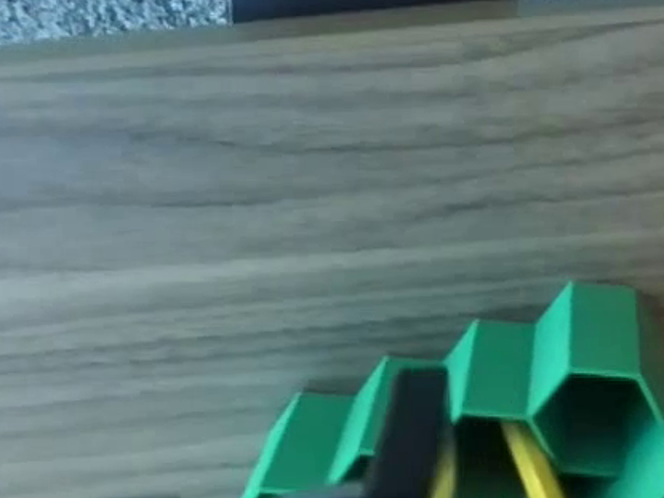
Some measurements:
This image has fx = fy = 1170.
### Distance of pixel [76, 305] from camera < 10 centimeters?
No

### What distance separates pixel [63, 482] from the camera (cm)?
32.1 centimeters

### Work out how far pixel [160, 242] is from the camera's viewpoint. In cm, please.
28.5 centimeters

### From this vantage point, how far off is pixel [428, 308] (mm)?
278 millimeters

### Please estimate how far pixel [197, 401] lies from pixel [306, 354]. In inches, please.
1.2 inches

